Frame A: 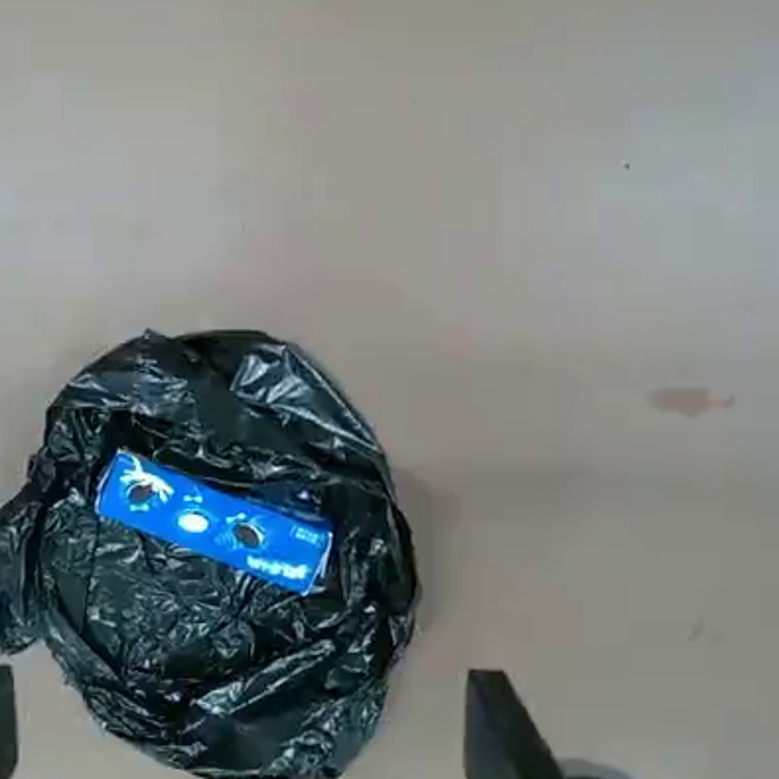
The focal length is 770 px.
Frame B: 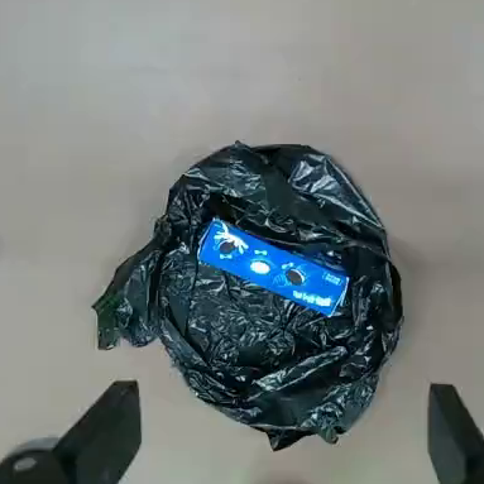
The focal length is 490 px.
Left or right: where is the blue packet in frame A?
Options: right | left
left
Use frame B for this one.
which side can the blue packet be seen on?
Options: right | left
right
